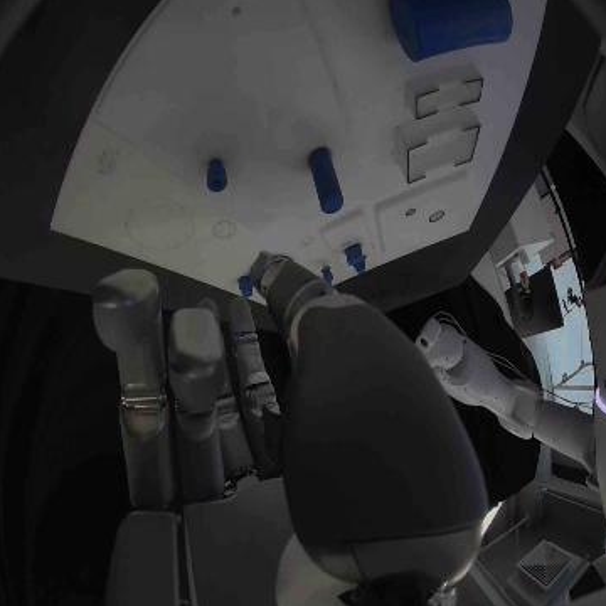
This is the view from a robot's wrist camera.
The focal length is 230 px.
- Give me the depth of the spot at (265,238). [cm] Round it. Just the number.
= 25
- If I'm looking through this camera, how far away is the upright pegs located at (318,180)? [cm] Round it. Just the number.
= 15
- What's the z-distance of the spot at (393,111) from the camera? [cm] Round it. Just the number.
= 15
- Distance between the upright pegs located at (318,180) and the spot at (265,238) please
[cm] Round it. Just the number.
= 11
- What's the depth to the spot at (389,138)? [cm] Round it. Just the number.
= 17
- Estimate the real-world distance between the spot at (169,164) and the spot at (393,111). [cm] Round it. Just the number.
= 16
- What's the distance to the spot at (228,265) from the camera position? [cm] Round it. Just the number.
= 27
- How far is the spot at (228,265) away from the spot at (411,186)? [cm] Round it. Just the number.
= 22
